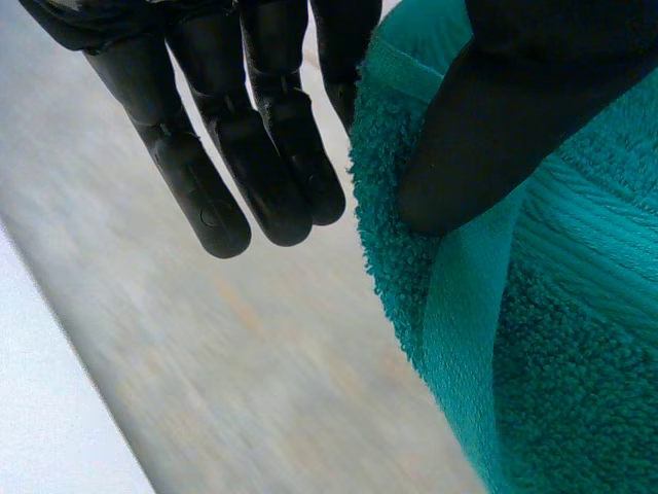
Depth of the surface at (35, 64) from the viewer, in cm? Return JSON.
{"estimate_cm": 78}
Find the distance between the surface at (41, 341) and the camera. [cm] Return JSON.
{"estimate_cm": 53}
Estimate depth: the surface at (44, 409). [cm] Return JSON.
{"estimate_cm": 46}
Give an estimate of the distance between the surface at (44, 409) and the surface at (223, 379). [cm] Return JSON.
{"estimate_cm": 20}
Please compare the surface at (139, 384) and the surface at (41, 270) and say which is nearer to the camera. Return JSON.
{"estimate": "surface at (139, 384)"}
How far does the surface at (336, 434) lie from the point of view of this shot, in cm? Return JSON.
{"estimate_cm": 48}
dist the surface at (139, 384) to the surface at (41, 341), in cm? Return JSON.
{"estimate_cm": 14}
